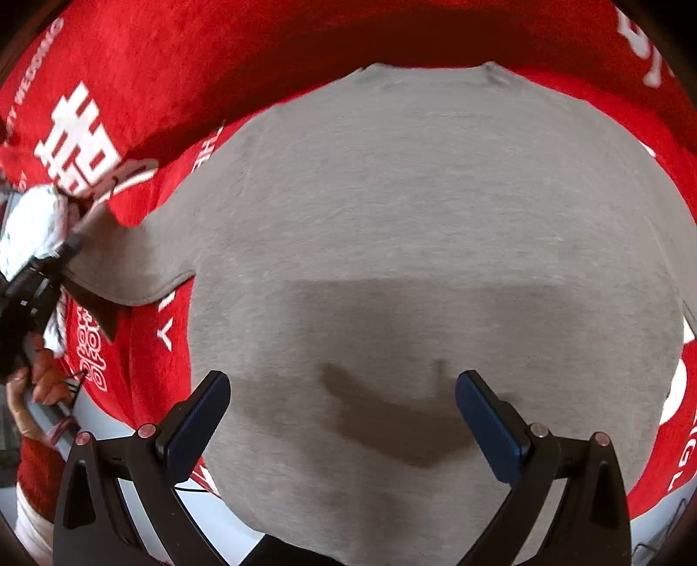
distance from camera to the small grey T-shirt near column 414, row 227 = 15.7 centimeters.
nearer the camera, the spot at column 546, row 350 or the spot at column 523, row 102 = The spot at column 546, row 350.
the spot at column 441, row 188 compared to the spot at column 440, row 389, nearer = The spot at column 440, row 389.
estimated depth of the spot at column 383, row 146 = 17.8 centimeters.
